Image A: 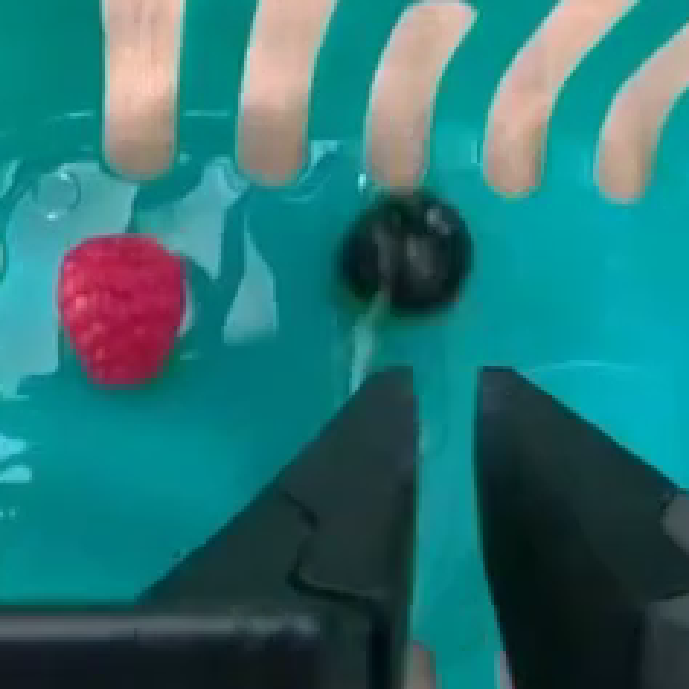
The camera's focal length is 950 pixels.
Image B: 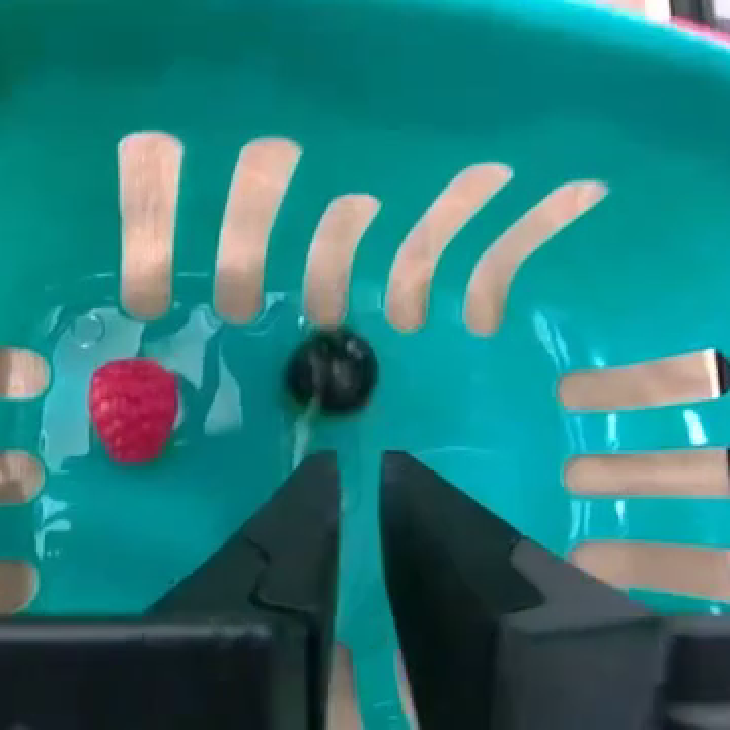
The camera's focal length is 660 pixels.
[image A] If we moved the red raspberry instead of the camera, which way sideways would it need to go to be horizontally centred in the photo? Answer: right
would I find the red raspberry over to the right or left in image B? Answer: left
